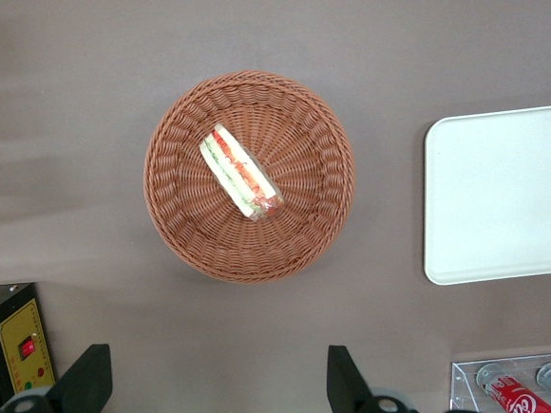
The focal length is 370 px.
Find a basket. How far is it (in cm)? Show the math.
Pixel: (171, 214)
Opposite edges: (143, 177), (354, 177)
Apparent size = 354 - 143 = 211 px
Actual size ≈ 29.1 cm
Depth = focal length · actual size / apparent size = 370 · 29.1 / 211 = 51.0 cm
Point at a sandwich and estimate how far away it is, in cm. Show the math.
Pixel: (238, 173)
Opposite edges: (221, 185), (254, 160)
Apparent size = √((254 - 221)² + (185 - 160)²) = 41 px
Actual size ≈ 5.2 cm
Depth = focal length · actual size / apparent size = 370 · 5.2 / 41 = 46.9 cm
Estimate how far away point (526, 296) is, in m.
0.62
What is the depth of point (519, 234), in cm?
59.1
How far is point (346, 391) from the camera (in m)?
0.12
